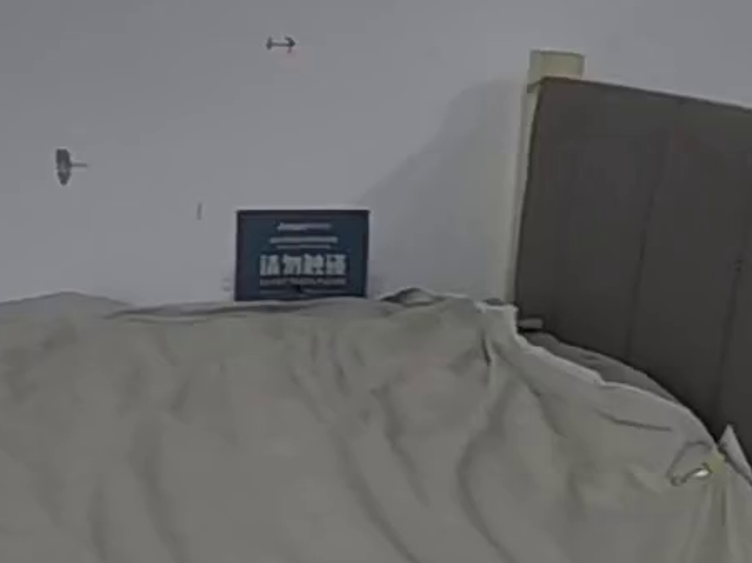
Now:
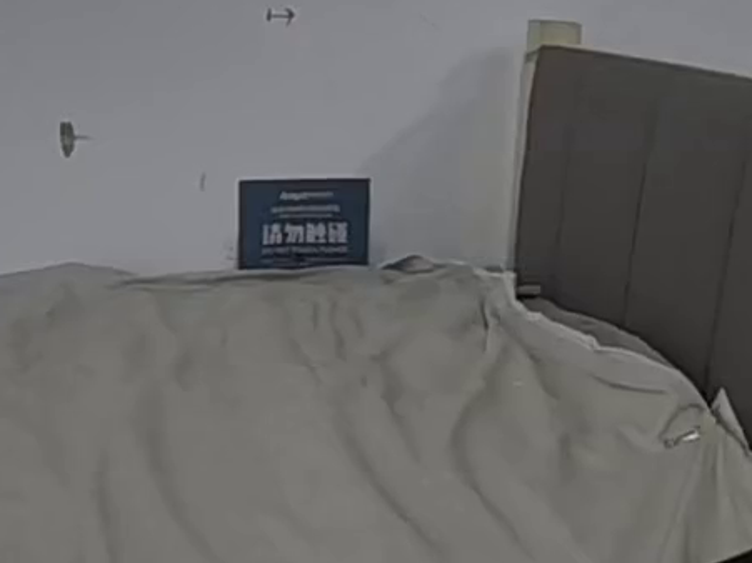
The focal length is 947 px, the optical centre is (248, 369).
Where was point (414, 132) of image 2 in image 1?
[414, 163]
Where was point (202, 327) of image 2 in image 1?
[200, 359]
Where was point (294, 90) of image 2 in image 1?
[293, 120]
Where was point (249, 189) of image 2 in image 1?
[246, 219]
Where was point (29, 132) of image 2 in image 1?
[21, 159]
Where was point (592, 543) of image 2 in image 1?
out of view
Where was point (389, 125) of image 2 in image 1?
[389, 156]
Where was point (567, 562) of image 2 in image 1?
out of view
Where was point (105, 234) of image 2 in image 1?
[101, 262]
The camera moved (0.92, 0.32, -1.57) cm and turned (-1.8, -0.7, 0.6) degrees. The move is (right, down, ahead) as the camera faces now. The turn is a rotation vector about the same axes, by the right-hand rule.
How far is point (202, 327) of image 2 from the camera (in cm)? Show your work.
In image 1: (200, 359)
Lens distortion: small
Corrected for the turn = (200, 359) rotated by (1.8, 0.7, -0.6) degrees = (211, 330)
Disparity in x = 211 - 202 = 9 px, too small to triangulate
Depth by eye ≈ 100.4 cm
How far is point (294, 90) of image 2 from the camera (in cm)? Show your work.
In image 1: (293, 120)
Lens distortion: too large to triangulate
Depth by eye ≈ 119.4 cm
